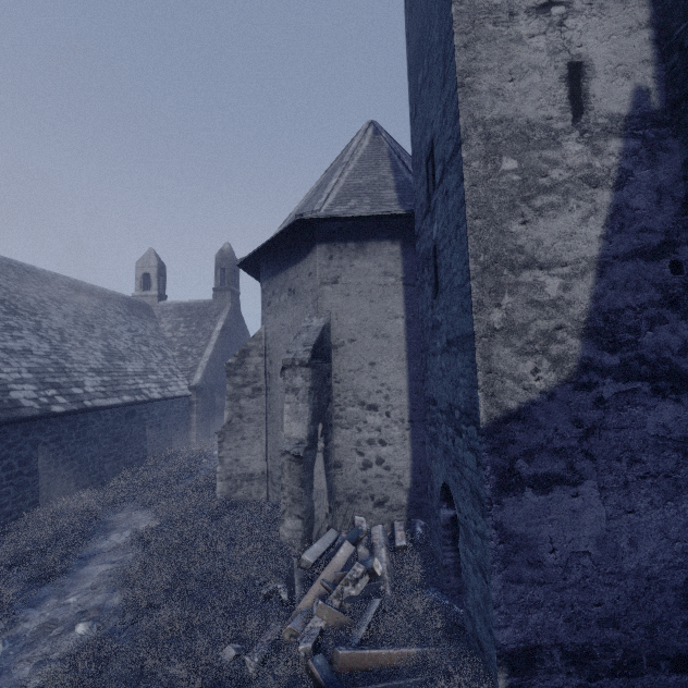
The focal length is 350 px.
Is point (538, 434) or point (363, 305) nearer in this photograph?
point (538, 434)

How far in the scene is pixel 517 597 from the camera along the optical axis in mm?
3617

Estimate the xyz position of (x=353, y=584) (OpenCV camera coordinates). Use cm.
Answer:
(14, 359, 523)

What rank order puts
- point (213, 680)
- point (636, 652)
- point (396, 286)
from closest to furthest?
point (636, 652) < point (213, 680) < point (396, 286)

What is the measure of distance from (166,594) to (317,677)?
314 centimetres

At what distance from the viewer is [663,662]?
350cm

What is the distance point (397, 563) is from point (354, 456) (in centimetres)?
236

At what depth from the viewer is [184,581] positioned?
19.4ft

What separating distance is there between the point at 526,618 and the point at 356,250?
709 cm

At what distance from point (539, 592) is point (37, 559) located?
28.6 feet

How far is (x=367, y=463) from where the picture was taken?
7.95m

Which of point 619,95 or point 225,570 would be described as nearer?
point 619,95

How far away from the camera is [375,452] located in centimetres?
796

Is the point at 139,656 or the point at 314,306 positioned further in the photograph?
the point at 314,306

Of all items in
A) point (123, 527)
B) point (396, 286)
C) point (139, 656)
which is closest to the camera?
point (139, 656)

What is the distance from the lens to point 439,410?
19.0 ft

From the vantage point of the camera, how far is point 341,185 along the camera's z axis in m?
9.05

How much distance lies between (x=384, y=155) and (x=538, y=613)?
10.3m

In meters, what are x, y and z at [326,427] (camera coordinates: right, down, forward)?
(-0.40, 1.84, 7.73)

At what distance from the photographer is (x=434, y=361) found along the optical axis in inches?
236

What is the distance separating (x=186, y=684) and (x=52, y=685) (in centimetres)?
169

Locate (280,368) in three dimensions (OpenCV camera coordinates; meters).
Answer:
(-1.79, 0.68, 9.79)

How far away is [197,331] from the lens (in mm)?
21919
